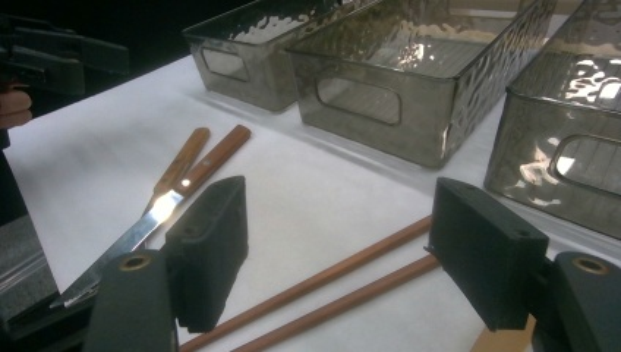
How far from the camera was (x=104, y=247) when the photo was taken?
240mm

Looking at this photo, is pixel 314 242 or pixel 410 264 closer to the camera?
pixel 410 264

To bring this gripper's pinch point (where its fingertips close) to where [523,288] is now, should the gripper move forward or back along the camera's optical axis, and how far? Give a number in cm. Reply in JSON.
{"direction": "back", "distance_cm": 4.4}

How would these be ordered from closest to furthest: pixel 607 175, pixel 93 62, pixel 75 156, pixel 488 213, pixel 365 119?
pixel 488 213, pixel 607 175, pixel 365 119, pixel 93 62, pixel 75 156

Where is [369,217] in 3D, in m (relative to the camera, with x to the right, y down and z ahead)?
(0.042, 0.029, 0.223)

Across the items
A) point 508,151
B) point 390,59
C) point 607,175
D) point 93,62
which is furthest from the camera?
point 390,59

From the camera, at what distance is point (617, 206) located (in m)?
0.169

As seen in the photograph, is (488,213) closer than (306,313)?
Yes

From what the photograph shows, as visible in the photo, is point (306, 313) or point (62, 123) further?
point (62, 123)

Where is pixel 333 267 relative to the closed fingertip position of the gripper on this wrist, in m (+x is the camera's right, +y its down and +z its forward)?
(0.005, 0.049, 0.082)

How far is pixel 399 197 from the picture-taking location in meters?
0.234

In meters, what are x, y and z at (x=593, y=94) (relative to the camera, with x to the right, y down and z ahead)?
(0.257, -0.074, 0.287)

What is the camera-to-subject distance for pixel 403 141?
249 mm

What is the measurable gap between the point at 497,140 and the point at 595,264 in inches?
6.12

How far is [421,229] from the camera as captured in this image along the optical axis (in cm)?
20.8

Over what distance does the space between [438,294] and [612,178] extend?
108 mm

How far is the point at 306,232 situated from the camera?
0.727ft

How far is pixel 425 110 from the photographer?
0.715 ft

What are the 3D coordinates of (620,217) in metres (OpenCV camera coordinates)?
(0.168, 0.023, 0.172)

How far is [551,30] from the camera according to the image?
1.158ft

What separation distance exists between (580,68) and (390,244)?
0.975 ft

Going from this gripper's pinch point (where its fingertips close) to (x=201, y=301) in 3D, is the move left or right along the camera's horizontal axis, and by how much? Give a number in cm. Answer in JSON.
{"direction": "left", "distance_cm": 3.2}

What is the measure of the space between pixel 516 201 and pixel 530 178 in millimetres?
23

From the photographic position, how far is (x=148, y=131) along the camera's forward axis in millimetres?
367

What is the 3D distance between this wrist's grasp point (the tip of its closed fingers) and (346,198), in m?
0.130

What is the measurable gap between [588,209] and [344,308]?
150mm

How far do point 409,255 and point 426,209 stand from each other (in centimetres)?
4.2
